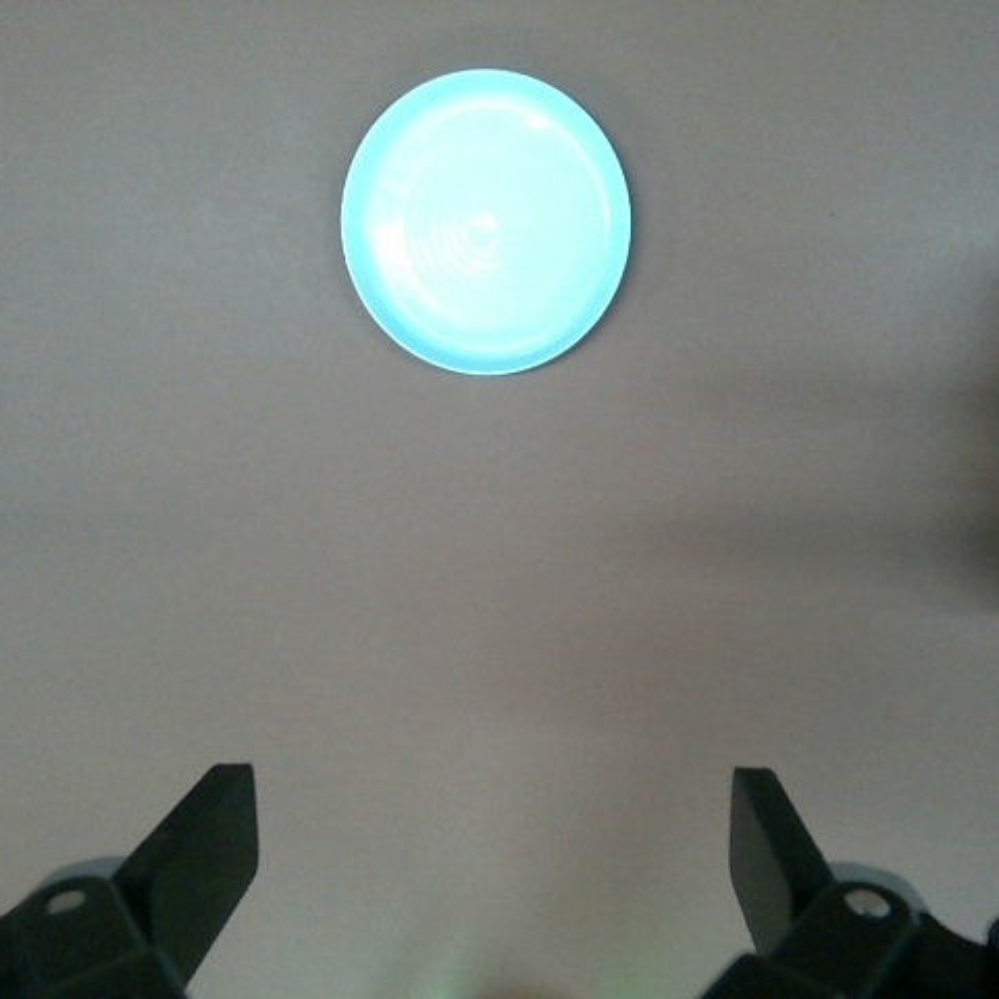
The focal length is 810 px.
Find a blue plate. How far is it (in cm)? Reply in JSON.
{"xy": [488, 223], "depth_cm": 52.5}
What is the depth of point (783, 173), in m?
0.510
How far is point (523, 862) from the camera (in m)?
0.649
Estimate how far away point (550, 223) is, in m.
0.522
